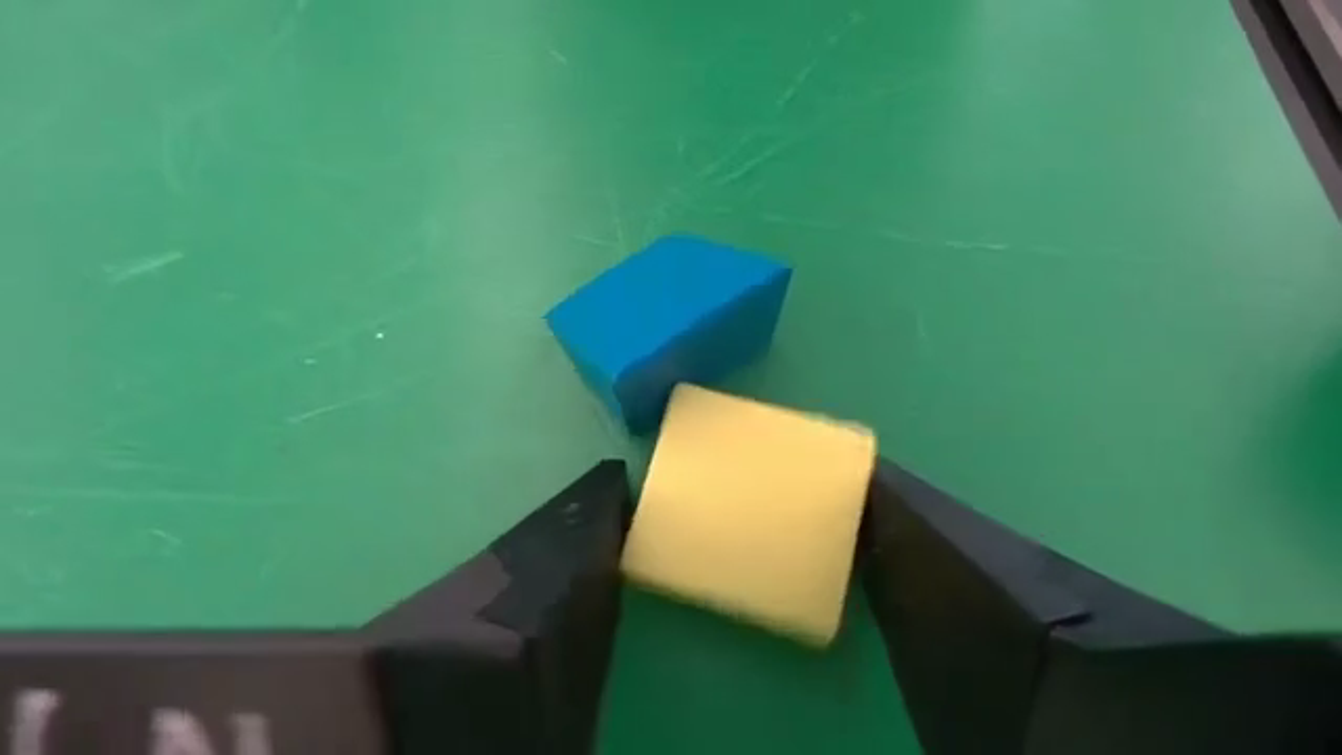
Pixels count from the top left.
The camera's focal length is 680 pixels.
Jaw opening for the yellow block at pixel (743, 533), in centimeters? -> 2.9cm.
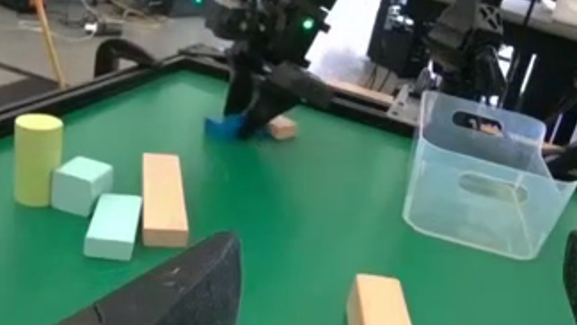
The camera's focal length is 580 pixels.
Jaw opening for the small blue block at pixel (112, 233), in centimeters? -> 2.9cm.
